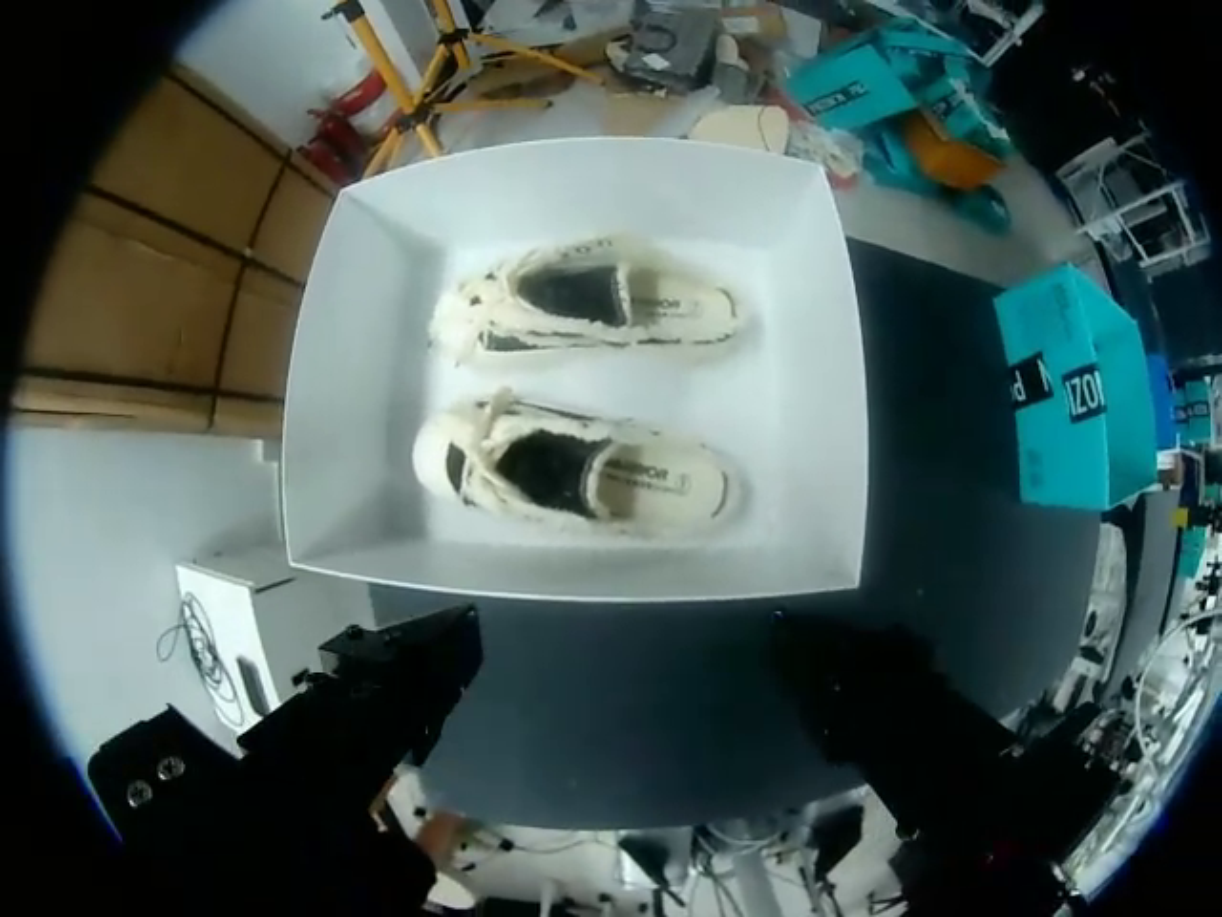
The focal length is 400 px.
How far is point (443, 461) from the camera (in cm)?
29.1
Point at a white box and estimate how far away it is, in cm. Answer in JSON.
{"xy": [778, 405], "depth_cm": 34.3}
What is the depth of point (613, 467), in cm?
32.1
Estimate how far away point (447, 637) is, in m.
0.082
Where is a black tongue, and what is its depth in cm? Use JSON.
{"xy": [562, 291], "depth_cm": 28.0}
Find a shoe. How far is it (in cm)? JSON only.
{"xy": [537, 463], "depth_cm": 27.6}
